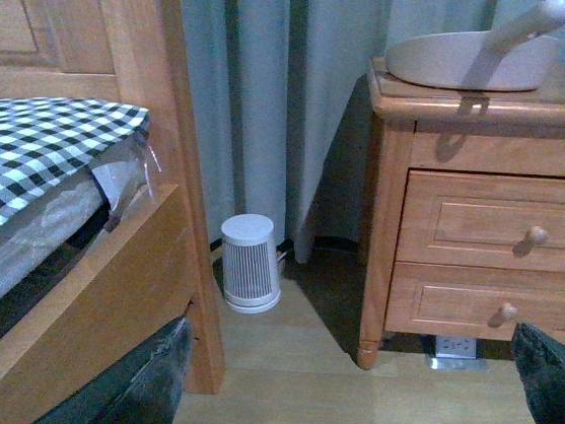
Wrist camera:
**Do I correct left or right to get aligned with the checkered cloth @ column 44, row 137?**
left

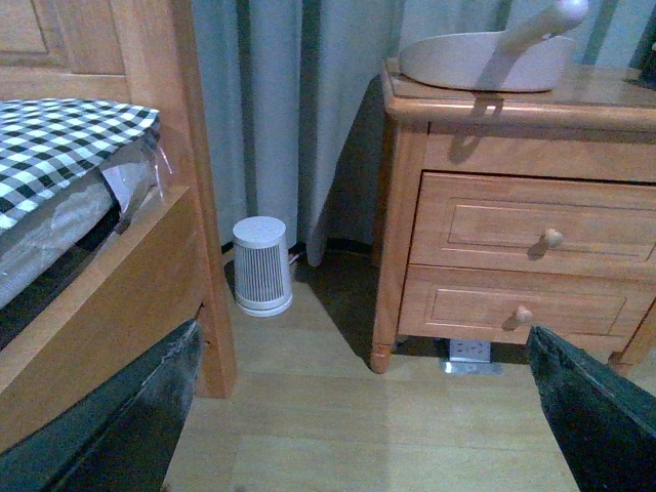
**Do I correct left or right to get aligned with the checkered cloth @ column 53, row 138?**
left

